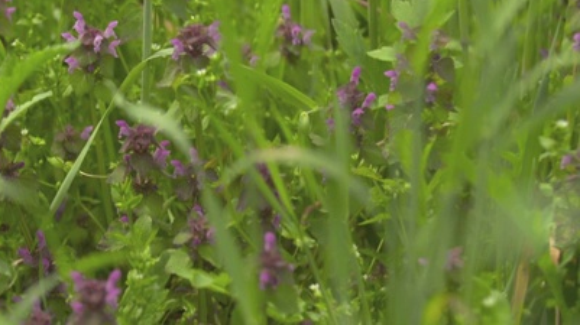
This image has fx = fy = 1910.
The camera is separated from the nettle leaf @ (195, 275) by 28.8 inches.
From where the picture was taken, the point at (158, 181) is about 31.3 inches away.
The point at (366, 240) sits 33.1 inches from the camera.
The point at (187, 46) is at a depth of 30.8 inches.
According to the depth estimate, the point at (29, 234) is 31.4 inches from the camera.
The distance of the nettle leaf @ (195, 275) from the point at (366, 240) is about 5.3 inches.
